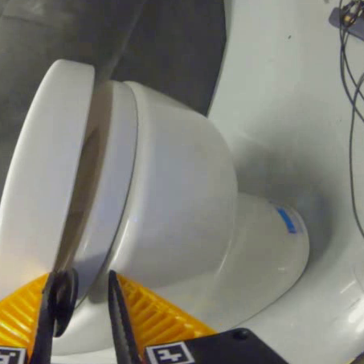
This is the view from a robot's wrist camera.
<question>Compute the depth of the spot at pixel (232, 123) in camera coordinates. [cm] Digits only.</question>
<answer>72.1</answer>
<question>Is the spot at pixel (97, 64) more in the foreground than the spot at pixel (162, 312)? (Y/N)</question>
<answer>N.</answer>
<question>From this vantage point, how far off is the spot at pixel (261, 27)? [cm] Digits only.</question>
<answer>63.9</answer>
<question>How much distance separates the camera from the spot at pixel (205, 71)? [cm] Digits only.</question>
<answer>75.3</answer>
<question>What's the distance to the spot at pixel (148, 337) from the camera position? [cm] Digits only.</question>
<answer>8.5</answer>
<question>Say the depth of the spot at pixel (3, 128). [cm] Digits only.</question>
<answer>56.1</answer>
